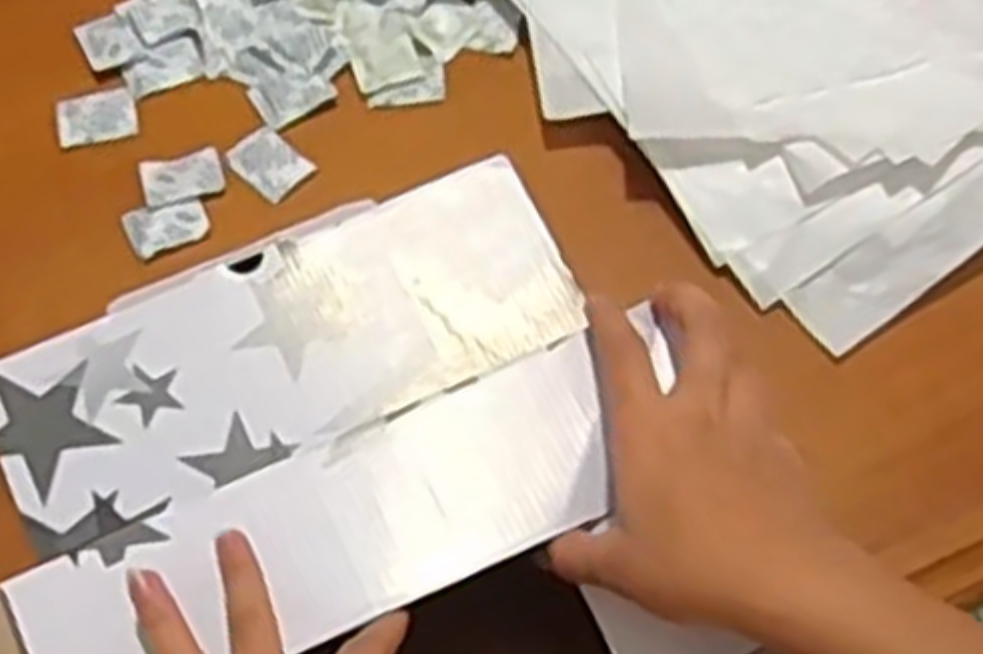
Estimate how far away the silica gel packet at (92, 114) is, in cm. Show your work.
Endpoints: (56, 126), (137, 112)
True size ≈ 4.2 cm
Size in the image = √((137 − 56)² + (126 − 112)²) = 82 px
Focal length ≈ 1370 px
Depth = focal length × true size / size in the image = 1370 × 4.2 / 82 = 70.2 cm
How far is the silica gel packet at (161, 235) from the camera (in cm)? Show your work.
Endpoints: (127, 240), (206, 210)
True size ≈ 4.2 cm
Size in the image = √((206 − 127)² + (240 − 210)²) = 85 px
Depth = focal length × true size / size in the image = 1370 × 4.2 / 85 = 67.7 cm
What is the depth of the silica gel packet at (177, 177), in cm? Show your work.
Endpoints: (141, 189), (225, 169)
True size ≈ 4.3 cm
Size in the image = √((225 − 141)² + (189 − 169)²) = 86 px
Depth = focal length × true size / size in the image = 1370 × 4.3 / 86 = 68.5 cm
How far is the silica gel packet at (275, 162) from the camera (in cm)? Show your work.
Endpoints: (238, 141), (295, 191)
True size ≈ 3.8 cm
Size in the image = √((295 − 238)² + (191 − 141)²) = 76 px
Depth = focal length × true size / size in the image = 1370 × 3.8 / 76 = 68.5 cm
